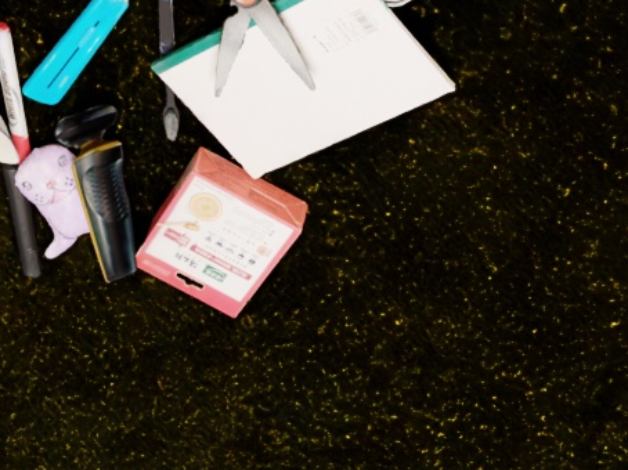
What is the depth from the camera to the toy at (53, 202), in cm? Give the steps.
Edge pixels: (35, 147), (74, 243)
True size across the view ≈ 9.6 cm
Apparent size = sqrt((74 - 35)^2 + (243 - 147)^2) = 104 px
Focal length ≈ 1270 px
Depth = focal length * true size / apparent size = 1270 * 9.6 / 104 = 117.2 cm
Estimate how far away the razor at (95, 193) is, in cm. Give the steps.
Edge pixels: (84, 110), (110, 282)
True size across the view ≈ 15.8 cm
Apparent size = sqrt((110 - 84)^2 + (282 - 110)^2) = 174 px
Depth = focal length * true size / apparent size = 1270 * 15.8 / 174 = 115.3 cm
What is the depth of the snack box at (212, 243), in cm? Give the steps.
Edge pixels: (261, 179), (196, 299)
True size across the view ≈ 12.5 cm
Apparent size = sqrt((261 - 196)^2 + (299 - 179)^2) = 136 px
Depth = focal length * true size / apparent size = 1270 * 12.5 / 136 = 116.7 cm
